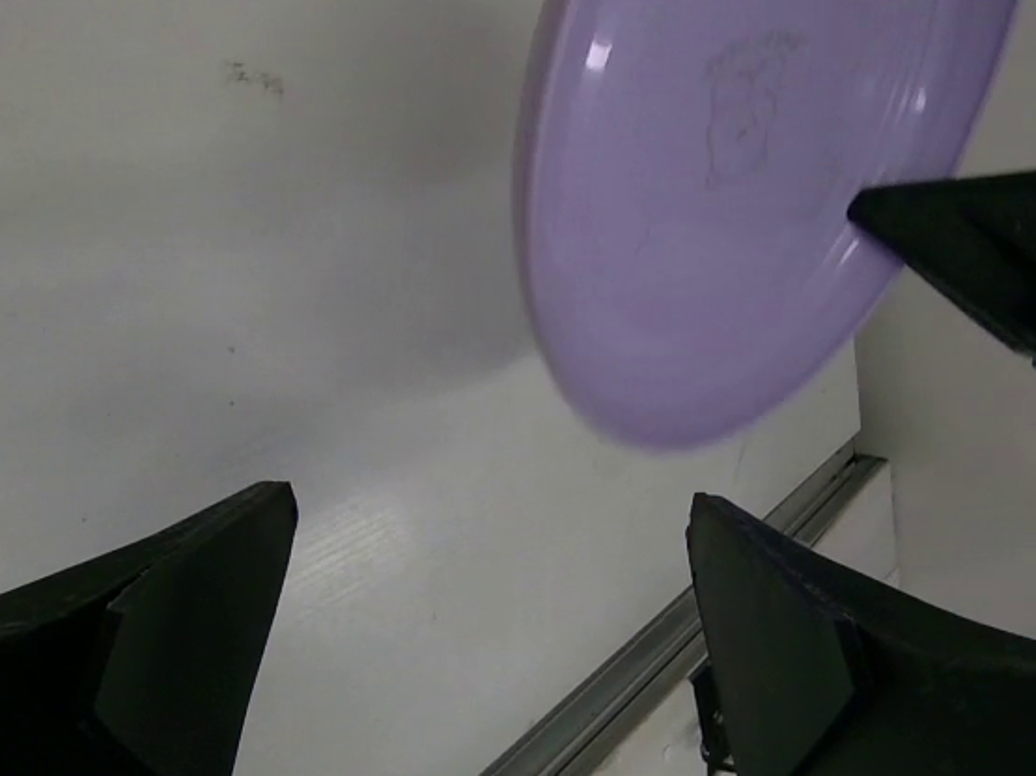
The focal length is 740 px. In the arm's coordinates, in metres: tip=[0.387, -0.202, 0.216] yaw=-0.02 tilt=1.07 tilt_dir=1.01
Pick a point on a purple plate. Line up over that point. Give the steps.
Purple plate: at (712, 109)
Where the gripper would land: (164, 449)
Error right in the picture ≈ 0.079 m
Error up in the picture ≈ 0.102 m
Picture right, in the arm's axes = (cos(yaw), sin(yaw)) = (cos(-0.02), sin(-0.02)) = (1.000, -0.020)
Picture up, in the arm's axes = (-sin(yaw), cos(yaw)) = (0.020, 1.000)
Move = error right × picture right + error up × picture up = 0.079 × (1.000, -0.020) + 0.102 × (0.020, 1.000) = (0.081, 0.100) m
New position = tip + move = (0.387, -0.202) + (0.081, 0.100) = (0.468, -0.102) m
Length of the move = √(0.081² + 0.100²) = 0.129 m
Lined up before moving (within 0.02 m)? 0.129 ≥ 0.02, so no
